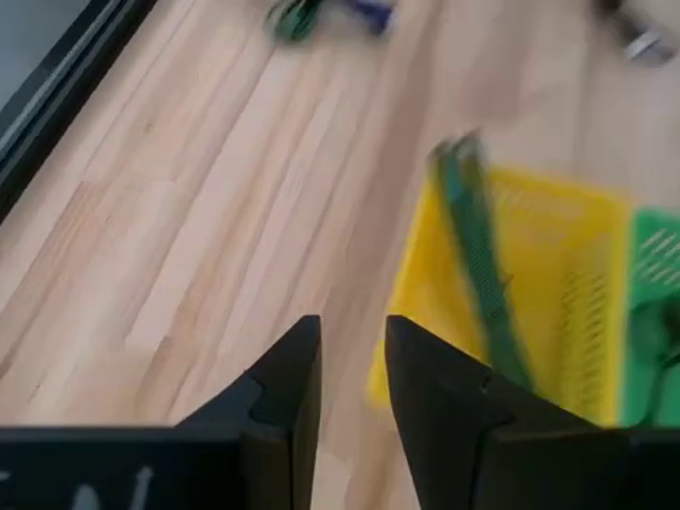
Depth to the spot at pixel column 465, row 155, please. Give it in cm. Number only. 25.6
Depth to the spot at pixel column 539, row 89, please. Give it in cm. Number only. 37.7
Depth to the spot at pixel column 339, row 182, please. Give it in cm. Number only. 33.8
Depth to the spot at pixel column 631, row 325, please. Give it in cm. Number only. 24.1
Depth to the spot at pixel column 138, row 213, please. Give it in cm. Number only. 32.5
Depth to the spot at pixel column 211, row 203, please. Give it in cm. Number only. 33.0
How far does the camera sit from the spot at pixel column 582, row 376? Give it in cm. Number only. 24.5
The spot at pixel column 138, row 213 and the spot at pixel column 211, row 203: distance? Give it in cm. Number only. 5.4
